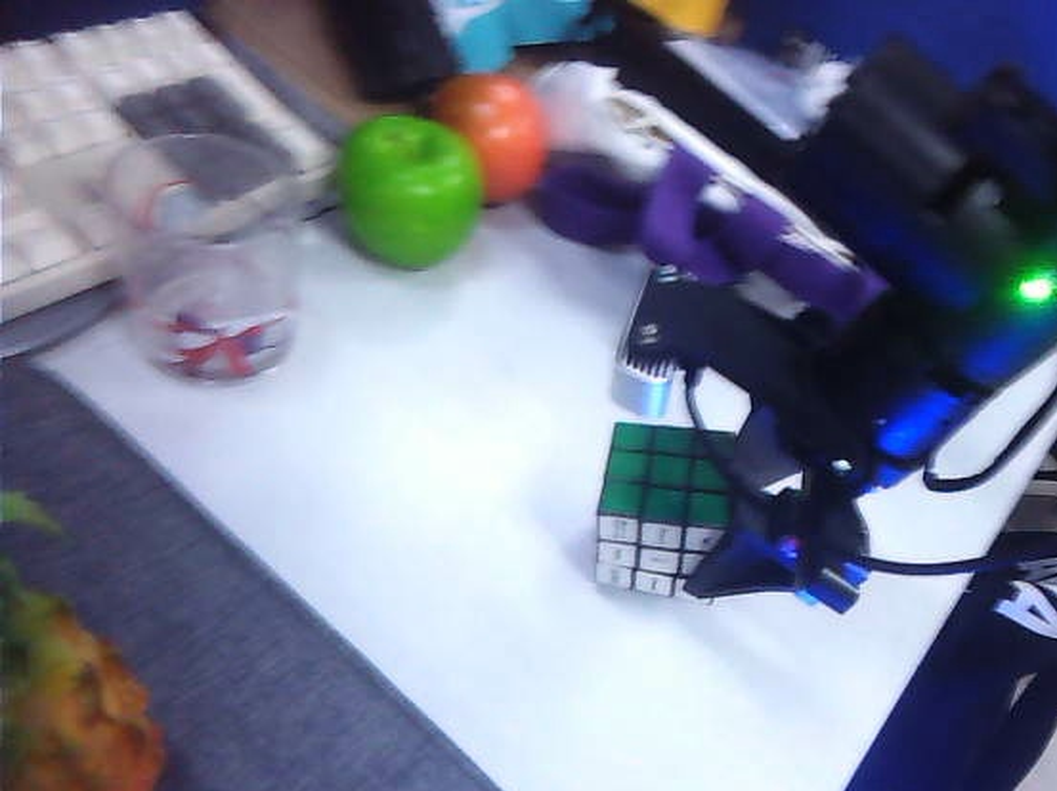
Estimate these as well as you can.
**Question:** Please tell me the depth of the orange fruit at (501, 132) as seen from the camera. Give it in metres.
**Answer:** Around 0.523m.

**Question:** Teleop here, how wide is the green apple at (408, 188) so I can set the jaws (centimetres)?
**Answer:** Around 7.7cm.

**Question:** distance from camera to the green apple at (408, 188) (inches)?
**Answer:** Around 18.3in.

